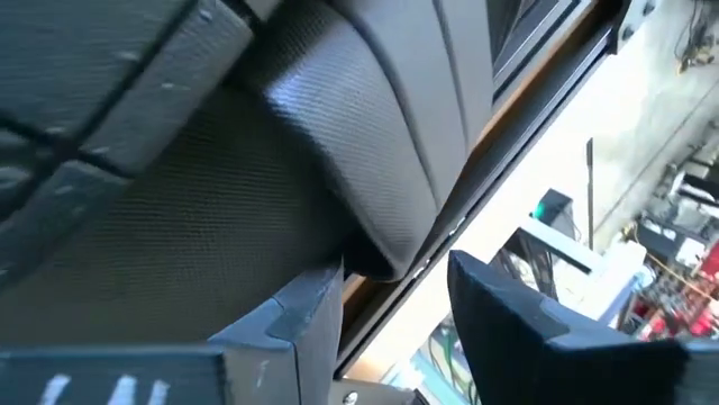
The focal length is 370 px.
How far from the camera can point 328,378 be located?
8.3 centimetres

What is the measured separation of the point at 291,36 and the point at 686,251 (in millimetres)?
4556

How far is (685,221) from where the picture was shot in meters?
3.596

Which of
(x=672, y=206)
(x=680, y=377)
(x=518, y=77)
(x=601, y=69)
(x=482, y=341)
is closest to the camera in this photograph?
(x=680, y=377)

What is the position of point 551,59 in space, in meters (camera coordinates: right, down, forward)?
(0.106, -0.083, 0.208)

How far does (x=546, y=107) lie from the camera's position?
0.221 metres

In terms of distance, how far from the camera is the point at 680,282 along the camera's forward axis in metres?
3.368

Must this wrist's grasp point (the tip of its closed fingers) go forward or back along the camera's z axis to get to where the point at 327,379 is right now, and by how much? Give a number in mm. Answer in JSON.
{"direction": "back", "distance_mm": 27}

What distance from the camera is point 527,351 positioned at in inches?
2.49

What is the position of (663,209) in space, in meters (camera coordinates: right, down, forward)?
(3.084, 0.064, 3.742)

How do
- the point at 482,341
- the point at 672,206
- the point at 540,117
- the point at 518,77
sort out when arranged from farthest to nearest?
the point at 672,206 → the point at 540,117 → the point at 518,77 → the point at 482,341

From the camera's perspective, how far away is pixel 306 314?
0.066 metres

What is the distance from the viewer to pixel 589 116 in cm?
28.7

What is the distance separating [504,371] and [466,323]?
0.064 ft

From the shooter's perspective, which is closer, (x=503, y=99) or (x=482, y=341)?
(x=482, y=341)

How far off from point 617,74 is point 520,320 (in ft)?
0.993

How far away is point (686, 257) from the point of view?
341.2 centimetres

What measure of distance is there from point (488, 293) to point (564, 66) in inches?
7.79

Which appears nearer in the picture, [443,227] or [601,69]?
[443,227]

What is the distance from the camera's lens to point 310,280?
0.082 meters

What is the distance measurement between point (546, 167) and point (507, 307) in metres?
0.241

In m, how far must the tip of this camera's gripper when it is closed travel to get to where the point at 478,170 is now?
0.124

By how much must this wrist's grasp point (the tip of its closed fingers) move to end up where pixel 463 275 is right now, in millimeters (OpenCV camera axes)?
(14, -1, -18)

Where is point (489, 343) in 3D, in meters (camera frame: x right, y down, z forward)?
(0.027, 0.030, 0.078)

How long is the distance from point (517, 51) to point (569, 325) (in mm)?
165

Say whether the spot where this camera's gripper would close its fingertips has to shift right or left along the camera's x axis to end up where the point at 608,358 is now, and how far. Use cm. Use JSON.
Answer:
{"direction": "right", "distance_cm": 2.0}

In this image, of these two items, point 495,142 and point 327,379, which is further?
point 495,142
